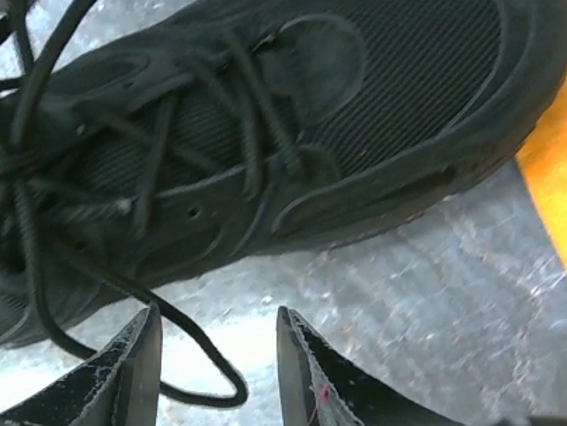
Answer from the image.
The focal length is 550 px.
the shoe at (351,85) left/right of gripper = right
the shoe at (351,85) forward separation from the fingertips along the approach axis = 48 millimeters
